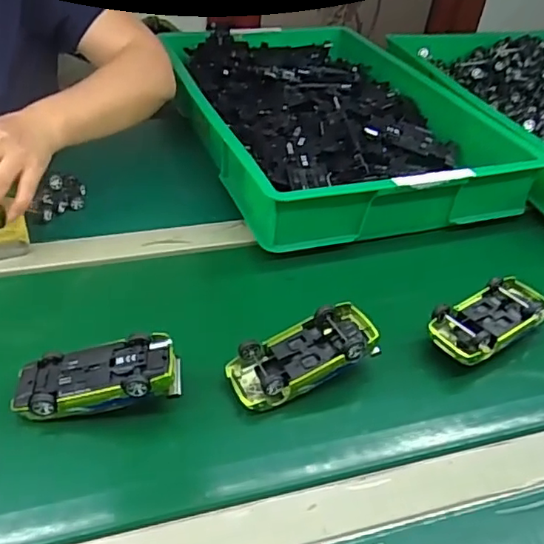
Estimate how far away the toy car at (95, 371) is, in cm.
47.4
